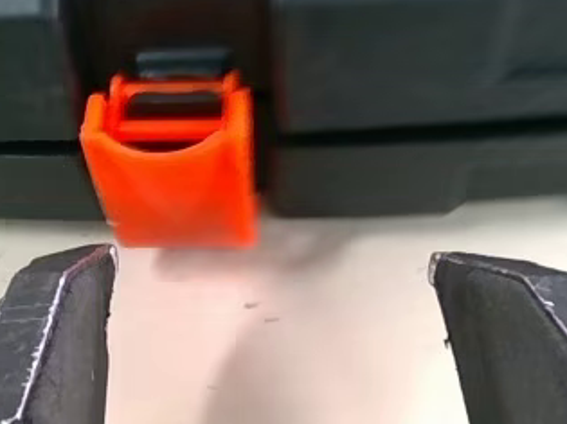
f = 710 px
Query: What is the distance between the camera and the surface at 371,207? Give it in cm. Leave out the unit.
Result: 15
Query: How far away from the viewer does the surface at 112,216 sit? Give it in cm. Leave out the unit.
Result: 13
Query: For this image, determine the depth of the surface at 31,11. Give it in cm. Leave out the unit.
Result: 11
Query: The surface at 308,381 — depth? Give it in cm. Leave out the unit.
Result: 13
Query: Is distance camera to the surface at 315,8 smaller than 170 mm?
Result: yes
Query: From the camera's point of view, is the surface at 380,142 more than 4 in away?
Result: yes
